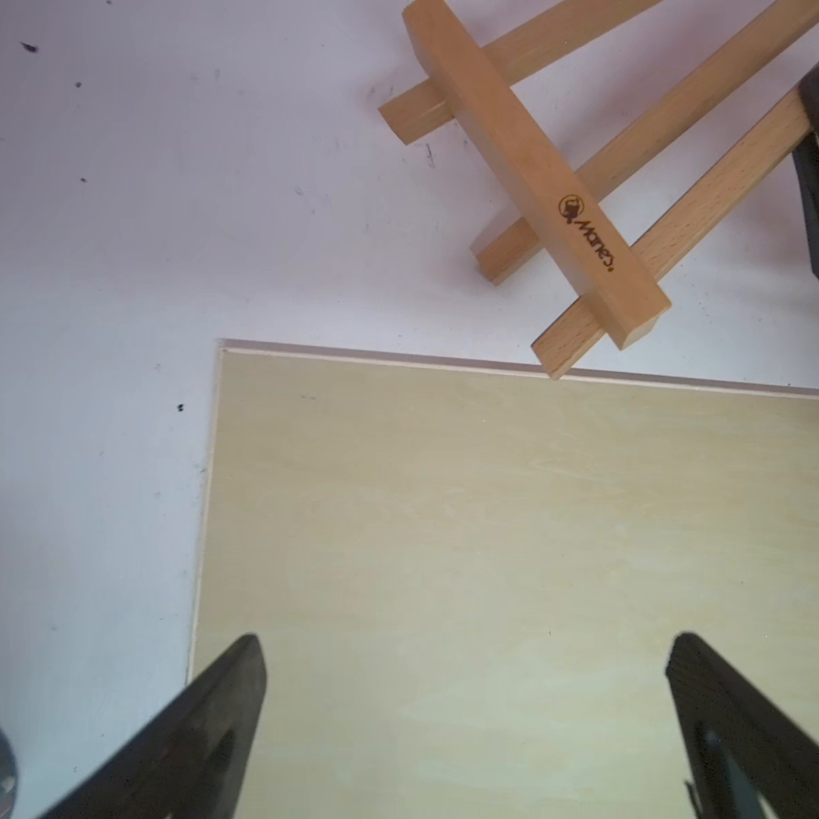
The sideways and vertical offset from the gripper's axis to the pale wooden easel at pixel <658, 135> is 10.1 centimetres right and 9.7 centimetres up.
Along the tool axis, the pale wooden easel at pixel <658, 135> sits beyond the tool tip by 20.9 centimetres.
